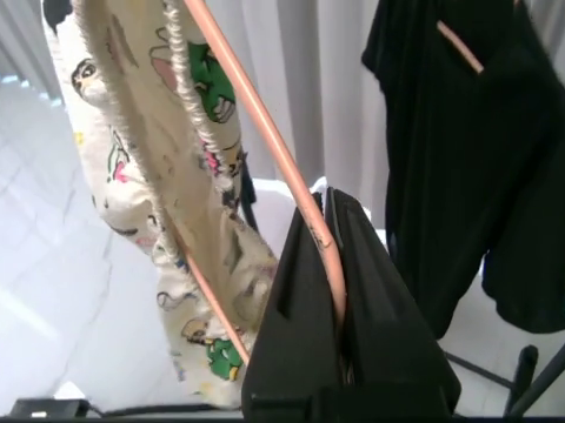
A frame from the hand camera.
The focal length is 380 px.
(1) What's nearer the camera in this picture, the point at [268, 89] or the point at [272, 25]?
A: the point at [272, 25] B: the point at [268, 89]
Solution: A: the point at [272, 25]
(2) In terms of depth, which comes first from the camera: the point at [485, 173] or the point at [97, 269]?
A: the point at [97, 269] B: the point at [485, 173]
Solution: B: the point at [485, 173]
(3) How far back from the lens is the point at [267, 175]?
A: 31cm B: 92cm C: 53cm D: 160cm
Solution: D: 160cm
